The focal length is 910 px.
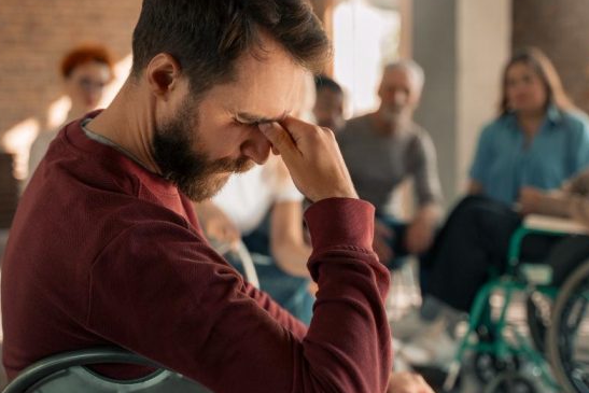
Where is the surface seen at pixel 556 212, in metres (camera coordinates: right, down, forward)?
(0.91, 0.06, 3.17)

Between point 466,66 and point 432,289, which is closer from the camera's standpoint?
point 432,289

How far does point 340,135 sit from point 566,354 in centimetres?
178

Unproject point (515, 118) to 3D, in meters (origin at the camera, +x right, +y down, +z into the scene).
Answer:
(0.99, -0.35, 4.08)

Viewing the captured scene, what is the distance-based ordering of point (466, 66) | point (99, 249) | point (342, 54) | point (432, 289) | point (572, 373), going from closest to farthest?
1. point (99, 249)
2. point (572, 373)
3. point (432, 289)
4. point (466, 66)
5. point (342, 54)

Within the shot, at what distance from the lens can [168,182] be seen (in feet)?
3.53

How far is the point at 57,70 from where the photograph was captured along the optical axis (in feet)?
32.1

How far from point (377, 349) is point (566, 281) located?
2.24 meters

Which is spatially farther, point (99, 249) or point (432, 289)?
point (432, 289)

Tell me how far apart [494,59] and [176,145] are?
16.5 feet

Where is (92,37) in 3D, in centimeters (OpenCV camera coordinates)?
(-221, -174, 996)

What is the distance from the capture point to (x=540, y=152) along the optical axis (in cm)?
395

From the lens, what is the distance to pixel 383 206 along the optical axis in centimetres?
430

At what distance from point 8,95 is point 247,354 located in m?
9.31

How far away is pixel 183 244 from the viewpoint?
2.99 feet

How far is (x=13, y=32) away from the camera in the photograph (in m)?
9.60

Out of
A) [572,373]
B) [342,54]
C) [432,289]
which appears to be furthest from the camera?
[342,54]

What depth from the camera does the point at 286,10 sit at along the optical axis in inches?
39.9

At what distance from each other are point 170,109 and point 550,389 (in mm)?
2886

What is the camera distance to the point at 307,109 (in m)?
3.12

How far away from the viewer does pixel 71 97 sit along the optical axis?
3972mm

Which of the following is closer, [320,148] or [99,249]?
[99,249]

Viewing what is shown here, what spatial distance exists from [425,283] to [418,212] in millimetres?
515
